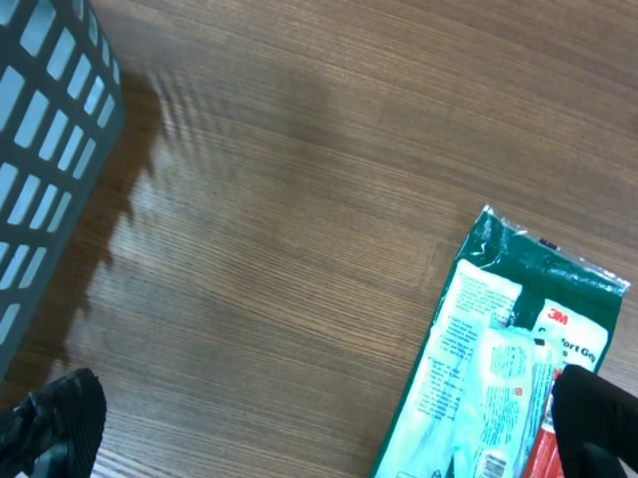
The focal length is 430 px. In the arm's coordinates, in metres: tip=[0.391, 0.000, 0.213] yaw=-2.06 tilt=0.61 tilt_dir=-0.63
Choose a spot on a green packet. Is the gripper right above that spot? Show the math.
Green packet: at (519, 286)
Spot straight below the gripper: (299, 330)
Offset right in the picture ≈ 0.164 m
Offset up in the picture ≈ 0.032 m
Picture right, in the arm's axes = (cos(yaw), sin(yaw)) = (cos(-2.06), sin(-2.06)) = (-0.470, -0.883)
Picture up, in the arm's axes = (-sin(yaw), cos(yaw)) = (0.883, -0.470)
Move = offset right · picture right + offset up · picture up = 0.164 · (-0.470, -0.883) + 0.032 · (0.883, -0.470) = (-0.049, -0.160) m
Target = tip + move = (0.391, 0.000) + (-0.049, -0.160) = (0.342, -0.160) m
Distance to move = √((-0.049)² + (-0.160)²) = 0.167 m
Lined up (within 0.02 m)? 0.167 ≥ 0.02, so no
